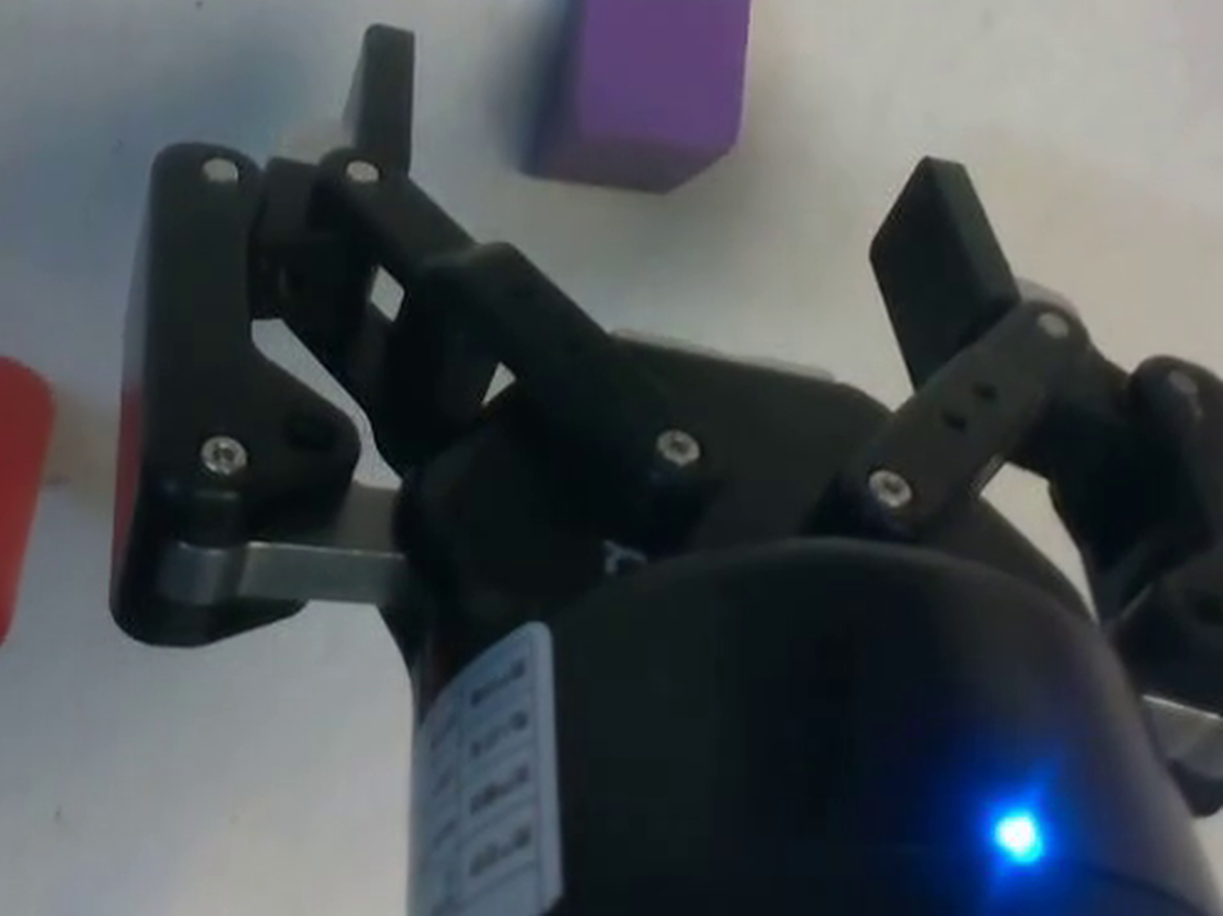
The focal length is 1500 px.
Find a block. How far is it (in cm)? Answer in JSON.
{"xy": [642, 110], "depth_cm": 25.3}
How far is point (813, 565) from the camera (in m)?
0.119
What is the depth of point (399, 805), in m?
0.425
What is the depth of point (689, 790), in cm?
10.5
